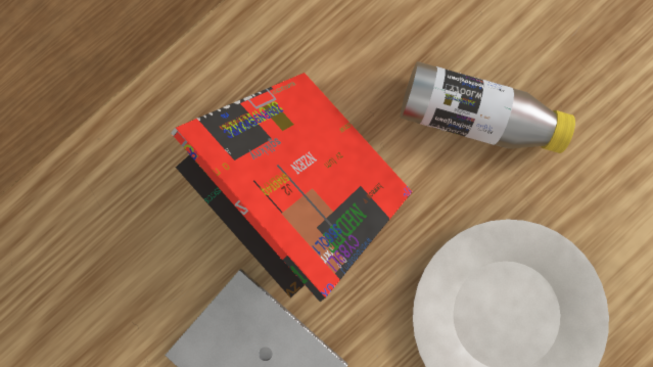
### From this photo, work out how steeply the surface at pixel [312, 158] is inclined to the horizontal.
around 55 deg

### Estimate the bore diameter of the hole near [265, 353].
around 0.4in

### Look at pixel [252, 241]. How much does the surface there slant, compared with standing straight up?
around 90 deg

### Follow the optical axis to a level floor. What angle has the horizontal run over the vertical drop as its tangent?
around 2 deg

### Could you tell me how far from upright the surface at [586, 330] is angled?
around 77 deg

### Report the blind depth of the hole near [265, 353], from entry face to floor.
around 0.2in

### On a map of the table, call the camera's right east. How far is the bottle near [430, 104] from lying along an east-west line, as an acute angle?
around 16 deg

